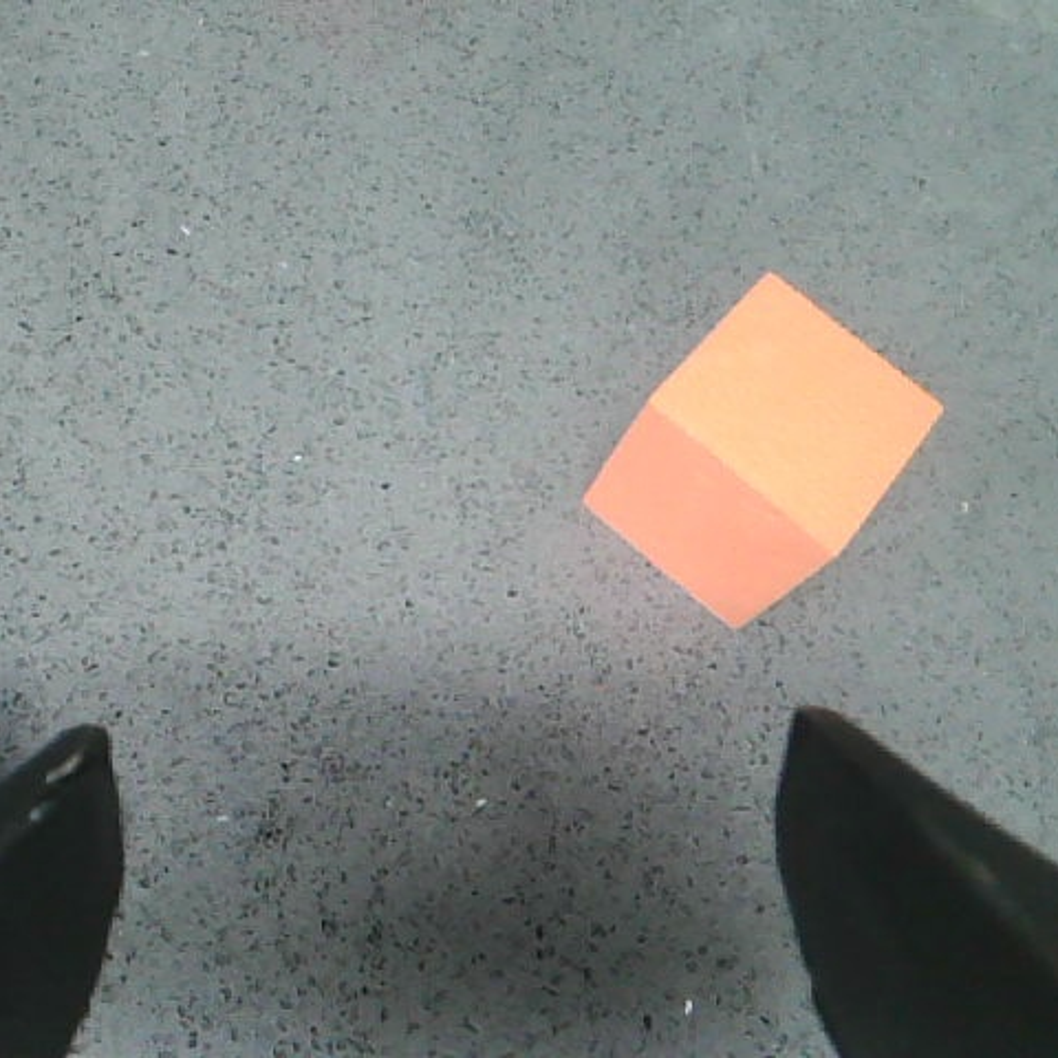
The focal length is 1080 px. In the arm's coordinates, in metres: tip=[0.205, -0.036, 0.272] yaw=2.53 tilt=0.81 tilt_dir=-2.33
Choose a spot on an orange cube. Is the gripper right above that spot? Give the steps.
Orange cube: pixel (770, 446)
Where the gripper would land: (371, 926)
Offset right in the image ≈ 0.095 m
Offset up in the image ≈ 0.108 m
Image right, in the arm's axes = (cos(yaw), sin(yaw)) = (cos(2.53), sin(2.53)) = (-0.819, 0.574)
Image up, in the arm's axes = (-sin(yaw), cos(yaw)) = (-0.574, -0.819)
Move = offset right × image right + offset up × image up = 0.095 × (-0.819, 0.574) + 0.108 × (-0.574, -0.819) = (-0.140, -0.034) m
New position = tip + move = (0.205, -0.036) + (-0.140, -0.034) = (0.065, -0.070) m
Length of the move = √((-0.140)² + (-0.034)²) = 0.144 m
Lined up (within 0.02 m)? 0.144 ≥ 0.02, so no
